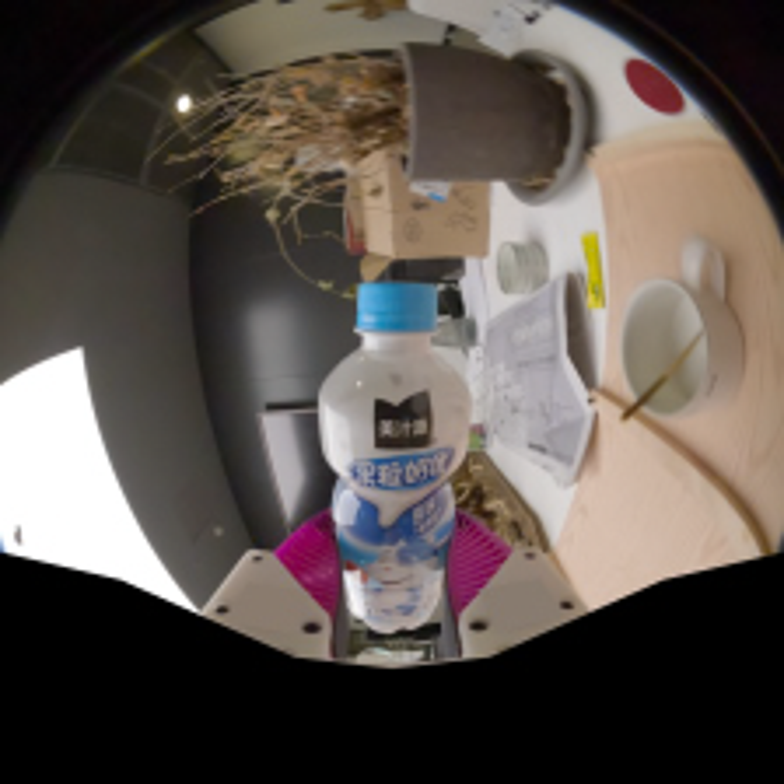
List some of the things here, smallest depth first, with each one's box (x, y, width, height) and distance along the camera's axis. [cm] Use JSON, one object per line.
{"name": "yellow packet", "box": [581, 231, 25, 77], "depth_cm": 27.3}
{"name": "cardboard box", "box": [357, 150, 133, 109], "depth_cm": 56.1}

